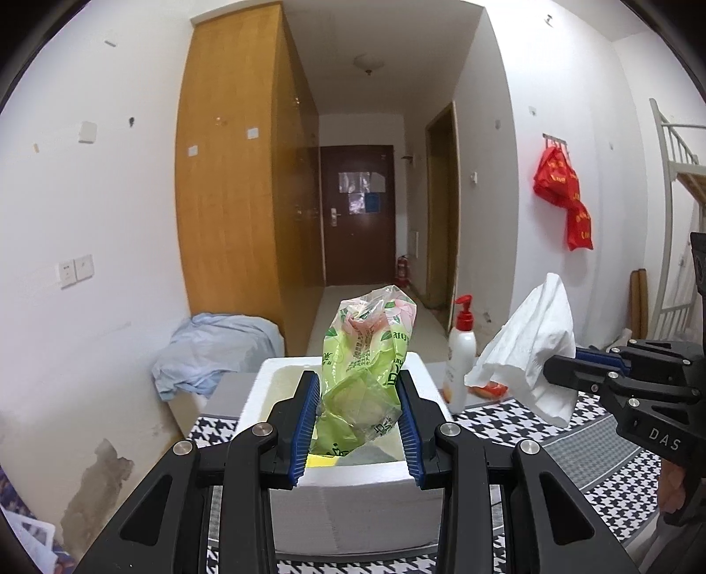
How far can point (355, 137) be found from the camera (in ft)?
10.823

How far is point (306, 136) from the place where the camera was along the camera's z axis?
7.396ft

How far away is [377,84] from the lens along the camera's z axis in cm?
225.1

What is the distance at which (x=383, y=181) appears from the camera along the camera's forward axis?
3518 millimetres

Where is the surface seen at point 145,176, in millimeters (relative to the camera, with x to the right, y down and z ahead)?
(-1000, -624, 896)

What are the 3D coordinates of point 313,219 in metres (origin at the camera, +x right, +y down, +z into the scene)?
(-0.469, -0.983, 2.929)

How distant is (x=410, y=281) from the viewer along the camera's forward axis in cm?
370.0

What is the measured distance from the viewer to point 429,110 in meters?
2.213

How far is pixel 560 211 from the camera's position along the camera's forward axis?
3.812 feet

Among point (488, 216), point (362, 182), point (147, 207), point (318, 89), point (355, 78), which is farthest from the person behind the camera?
point (362, 182)

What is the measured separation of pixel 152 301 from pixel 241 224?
60.0 cm

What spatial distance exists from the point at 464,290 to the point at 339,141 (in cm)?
276.9

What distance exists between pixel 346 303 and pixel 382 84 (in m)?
3.247

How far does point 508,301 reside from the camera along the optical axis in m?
1.370

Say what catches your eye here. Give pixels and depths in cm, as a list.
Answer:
- open white foam box (353, 504): 15.6 cm
- white pump bottle (459, 358): 38.8 cm
- green plastic bag (366, 371): 9.8 cm

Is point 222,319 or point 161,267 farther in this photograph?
point 222,319

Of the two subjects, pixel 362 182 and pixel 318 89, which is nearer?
pixel 318 89

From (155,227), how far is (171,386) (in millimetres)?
772
